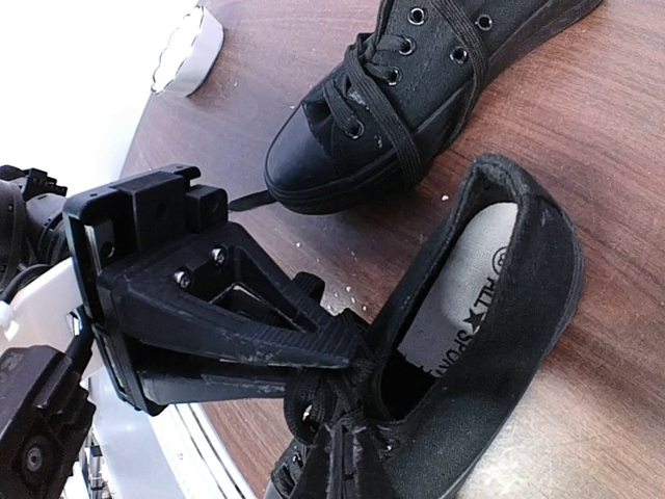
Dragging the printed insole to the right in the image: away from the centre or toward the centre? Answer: Away from the centre
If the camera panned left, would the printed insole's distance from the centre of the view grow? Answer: Yes
